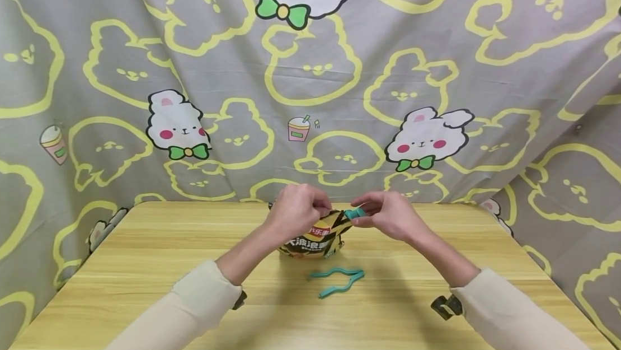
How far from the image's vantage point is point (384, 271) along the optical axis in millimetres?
553

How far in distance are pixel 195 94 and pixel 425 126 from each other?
530 millimetres

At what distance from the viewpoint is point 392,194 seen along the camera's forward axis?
427 mm

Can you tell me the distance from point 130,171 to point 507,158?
94.3cm

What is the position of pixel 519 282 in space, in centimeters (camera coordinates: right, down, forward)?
(43.5, 24.9, 55.2)

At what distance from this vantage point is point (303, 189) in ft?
1.304

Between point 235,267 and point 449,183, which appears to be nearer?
point 235,267

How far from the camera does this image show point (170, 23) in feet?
1.485

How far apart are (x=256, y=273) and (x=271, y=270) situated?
0.033m

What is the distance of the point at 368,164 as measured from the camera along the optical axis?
0.694 meters

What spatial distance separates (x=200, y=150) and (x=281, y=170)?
0.702 ft

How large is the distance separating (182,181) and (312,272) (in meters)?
0.440

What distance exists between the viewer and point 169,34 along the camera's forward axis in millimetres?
463

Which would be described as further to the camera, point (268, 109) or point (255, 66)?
point (268, 109)

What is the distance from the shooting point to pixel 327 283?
52.7cm

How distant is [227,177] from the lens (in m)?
0.692

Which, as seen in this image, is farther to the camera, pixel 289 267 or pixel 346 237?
pixel 346 237

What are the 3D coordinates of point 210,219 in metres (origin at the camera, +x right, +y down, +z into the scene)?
(-0.263, 0.130, 0.676)

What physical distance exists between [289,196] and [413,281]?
0.347 meters

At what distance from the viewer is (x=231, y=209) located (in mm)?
714

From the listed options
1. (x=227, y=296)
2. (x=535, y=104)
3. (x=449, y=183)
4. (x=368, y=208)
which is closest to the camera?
(x=227, y=296)

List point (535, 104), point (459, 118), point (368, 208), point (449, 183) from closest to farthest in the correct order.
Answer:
1. point (368, 208)
2. point (535, 104)
3. point (459, 118)
4. point (449, 183)

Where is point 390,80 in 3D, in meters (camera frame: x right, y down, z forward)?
(0.175, -0.230, 0.573)
